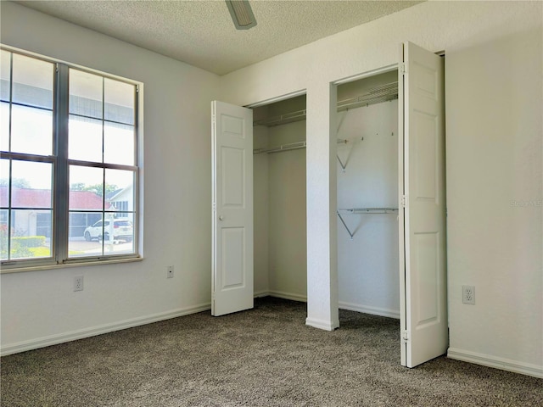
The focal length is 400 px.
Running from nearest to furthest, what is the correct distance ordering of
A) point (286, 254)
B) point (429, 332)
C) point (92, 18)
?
point (429, 332) < point (92, 18) < point (286, 254)

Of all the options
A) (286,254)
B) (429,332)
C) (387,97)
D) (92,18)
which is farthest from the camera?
(286,254)

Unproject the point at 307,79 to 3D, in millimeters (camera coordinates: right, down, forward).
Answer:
(338, -1164, 3791)

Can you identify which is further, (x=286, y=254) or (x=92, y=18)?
(x=286, y=254)

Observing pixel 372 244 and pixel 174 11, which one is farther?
pixel 372 244

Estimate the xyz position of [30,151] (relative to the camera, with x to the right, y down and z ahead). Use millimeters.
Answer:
(-1859, -402, 3119)

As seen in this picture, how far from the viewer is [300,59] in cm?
385

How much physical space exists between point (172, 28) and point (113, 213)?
1699 millimetres

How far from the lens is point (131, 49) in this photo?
3.78m

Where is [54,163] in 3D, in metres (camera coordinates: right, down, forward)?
(-1.74, -0.32, 3.25)

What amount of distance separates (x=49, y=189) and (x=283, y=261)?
2752 millimetres

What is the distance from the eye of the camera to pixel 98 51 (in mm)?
3531

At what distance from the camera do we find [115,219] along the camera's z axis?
3.68 meters

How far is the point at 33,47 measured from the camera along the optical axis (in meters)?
3.12

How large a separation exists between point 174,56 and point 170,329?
264cm

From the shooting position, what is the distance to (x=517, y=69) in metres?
2.60

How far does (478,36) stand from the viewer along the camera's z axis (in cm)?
277

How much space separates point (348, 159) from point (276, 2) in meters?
1.87

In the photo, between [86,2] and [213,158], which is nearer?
[86,2]

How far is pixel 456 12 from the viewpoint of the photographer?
113 inches

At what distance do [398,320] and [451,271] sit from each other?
3.78 ft

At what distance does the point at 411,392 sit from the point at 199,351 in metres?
1.49

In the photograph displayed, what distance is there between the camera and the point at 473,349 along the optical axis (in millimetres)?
2715
